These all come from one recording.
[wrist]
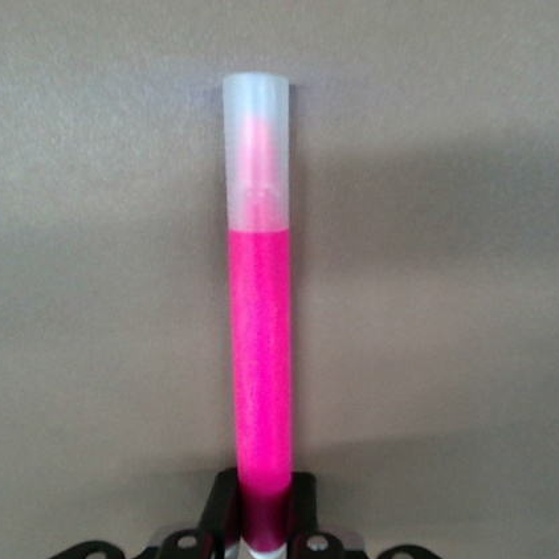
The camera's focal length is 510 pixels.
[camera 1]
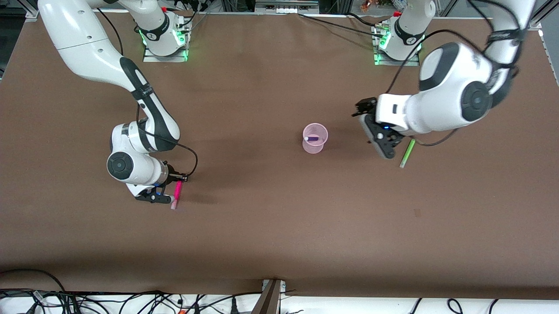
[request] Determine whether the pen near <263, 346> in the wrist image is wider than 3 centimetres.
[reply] No.
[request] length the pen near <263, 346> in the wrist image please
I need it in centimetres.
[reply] Around 12.5 centimetres long.
